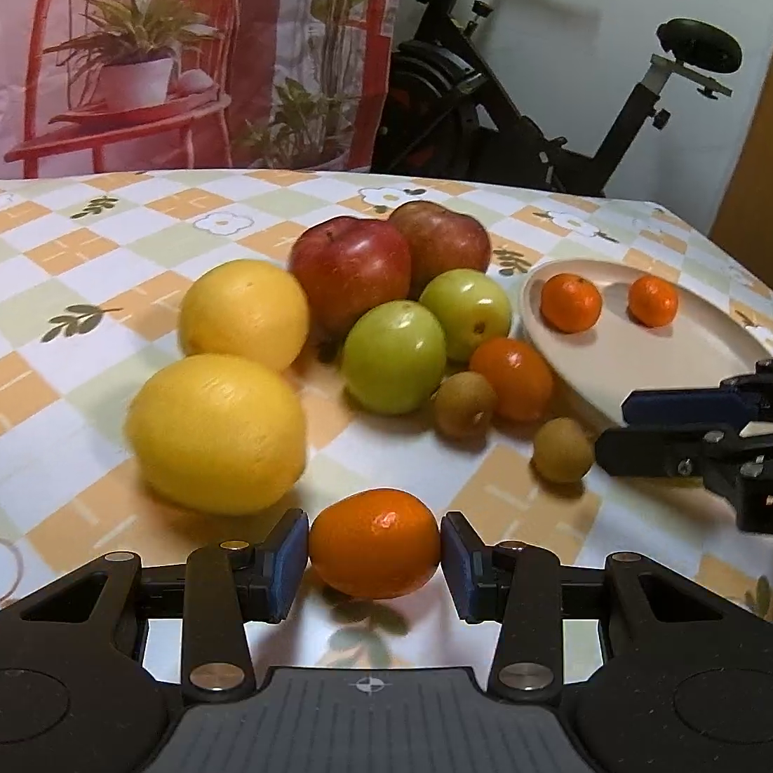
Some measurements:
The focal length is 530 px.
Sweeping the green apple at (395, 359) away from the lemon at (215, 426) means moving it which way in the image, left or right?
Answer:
Right
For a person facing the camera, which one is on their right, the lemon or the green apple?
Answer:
The lemon
